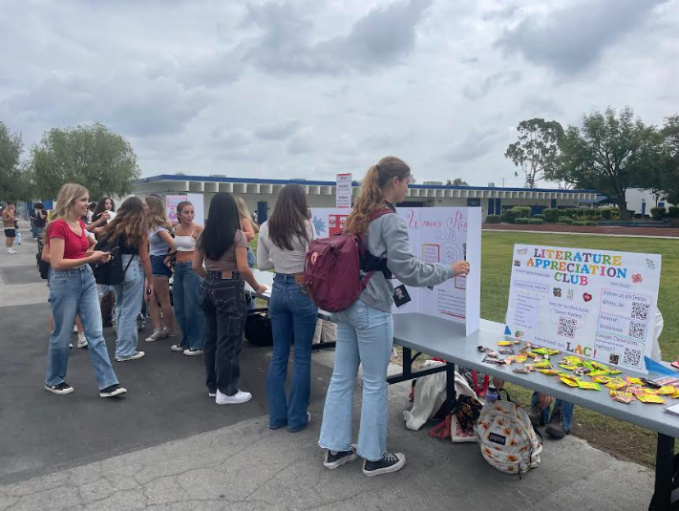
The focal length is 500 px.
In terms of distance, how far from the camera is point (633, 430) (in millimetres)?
3797

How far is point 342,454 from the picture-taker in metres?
3.25

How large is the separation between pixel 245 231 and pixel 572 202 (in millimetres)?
68040

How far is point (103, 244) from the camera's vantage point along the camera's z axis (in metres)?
5.16

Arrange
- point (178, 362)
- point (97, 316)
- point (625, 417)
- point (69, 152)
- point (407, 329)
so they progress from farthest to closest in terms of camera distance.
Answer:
point (69, 152), point (178, 362), point (97, 316), point (407, 329), point (625, 417)

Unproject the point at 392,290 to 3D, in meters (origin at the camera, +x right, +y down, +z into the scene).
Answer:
(0.32, 0.21, 3.03)

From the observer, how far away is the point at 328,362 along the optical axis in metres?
5.50

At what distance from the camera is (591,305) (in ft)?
9.27

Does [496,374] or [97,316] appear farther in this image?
[97,316]

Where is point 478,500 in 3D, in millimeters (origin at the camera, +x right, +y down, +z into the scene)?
(787, 1386, 2848)

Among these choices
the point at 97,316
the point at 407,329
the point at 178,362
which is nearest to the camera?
the point at 407,329

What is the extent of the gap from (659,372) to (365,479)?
1.75 m

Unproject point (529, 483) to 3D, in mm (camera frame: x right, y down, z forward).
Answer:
(1140, 1369, 3025)

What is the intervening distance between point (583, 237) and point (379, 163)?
105 ft

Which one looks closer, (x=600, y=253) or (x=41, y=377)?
(x=600, y=253)

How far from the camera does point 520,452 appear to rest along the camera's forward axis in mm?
3049

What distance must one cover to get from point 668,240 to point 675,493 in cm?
2780

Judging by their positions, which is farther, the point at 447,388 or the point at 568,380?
the point at 447,388

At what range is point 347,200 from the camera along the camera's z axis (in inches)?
252

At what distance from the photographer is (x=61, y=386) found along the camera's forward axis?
14.7ft

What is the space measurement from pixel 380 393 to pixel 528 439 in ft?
3.13

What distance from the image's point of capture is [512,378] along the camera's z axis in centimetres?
265

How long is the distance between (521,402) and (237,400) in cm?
242
